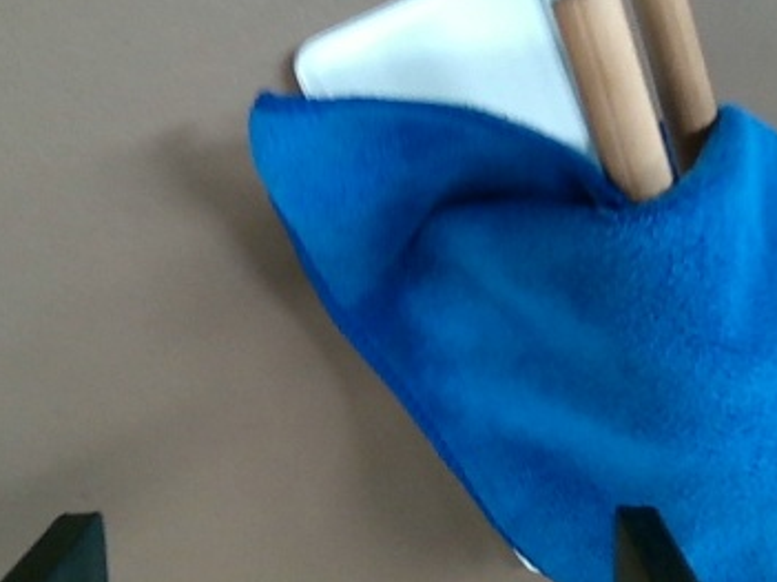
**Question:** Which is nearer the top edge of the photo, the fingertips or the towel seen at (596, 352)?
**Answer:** The towel seen at (596, 352) is nearer the top of the photo than the fingertips.

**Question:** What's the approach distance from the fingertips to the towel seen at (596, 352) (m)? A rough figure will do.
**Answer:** About 0.05 m.

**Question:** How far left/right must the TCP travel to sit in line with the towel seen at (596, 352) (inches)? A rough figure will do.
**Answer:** Around 2 in to the right.

